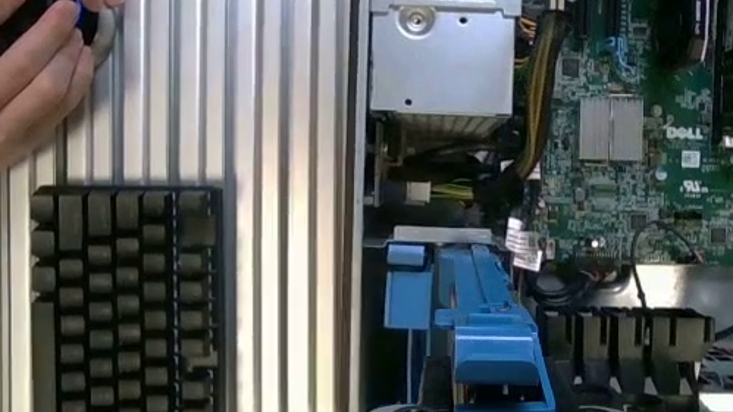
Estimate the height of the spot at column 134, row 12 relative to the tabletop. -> 0 millimeters
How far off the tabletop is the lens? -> 429 millimeters
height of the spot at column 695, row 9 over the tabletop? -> 97 millimeters
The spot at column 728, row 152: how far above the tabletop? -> 27 millimeters
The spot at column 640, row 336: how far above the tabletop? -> 101 millimeters
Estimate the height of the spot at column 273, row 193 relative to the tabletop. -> 0 millimeters
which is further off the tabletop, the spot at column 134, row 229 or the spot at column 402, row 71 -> The spot at column 402, row 71
